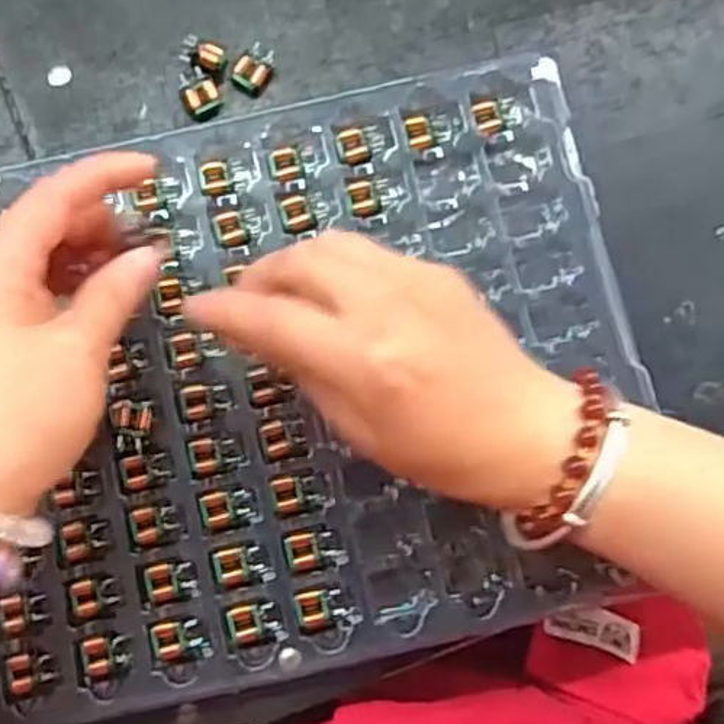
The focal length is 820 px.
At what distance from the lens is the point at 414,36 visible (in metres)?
0.391

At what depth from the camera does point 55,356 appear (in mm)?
246

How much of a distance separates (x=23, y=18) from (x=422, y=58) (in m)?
0.188

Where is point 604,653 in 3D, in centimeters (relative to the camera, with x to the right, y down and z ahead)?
(13.2, 16.4, 48.6)

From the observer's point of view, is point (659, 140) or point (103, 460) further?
point (659, 140)

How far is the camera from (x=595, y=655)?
0.485 meters

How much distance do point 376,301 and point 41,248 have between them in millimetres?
111

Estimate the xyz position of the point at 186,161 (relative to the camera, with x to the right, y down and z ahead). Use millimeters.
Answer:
(-79, -89, 353)

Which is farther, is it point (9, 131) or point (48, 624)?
point (9, 131)

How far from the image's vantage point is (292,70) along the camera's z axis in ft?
1.246

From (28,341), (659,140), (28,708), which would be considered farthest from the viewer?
(659,140)

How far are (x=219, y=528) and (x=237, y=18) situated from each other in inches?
9.25

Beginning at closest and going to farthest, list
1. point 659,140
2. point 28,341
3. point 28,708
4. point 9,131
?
point 28,341
point 28,708
point 9,131
point 659,140

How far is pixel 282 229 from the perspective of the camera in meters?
0.356

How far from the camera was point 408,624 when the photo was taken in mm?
337

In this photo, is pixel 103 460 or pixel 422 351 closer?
pixel 422 351

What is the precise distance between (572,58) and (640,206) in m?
0.077

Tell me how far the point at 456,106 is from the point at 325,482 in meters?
0.176

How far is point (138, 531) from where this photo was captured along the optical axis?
0.335 m

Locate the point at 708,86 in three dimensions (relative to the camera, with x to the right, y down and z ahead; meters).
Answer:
(0.156, -0.128, 0.409)

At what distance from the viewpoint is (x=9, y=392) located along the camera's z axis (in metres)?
0.236

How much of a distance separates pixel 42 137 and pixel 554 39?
243 millimetres

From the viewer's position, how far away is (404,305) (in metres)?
0.269
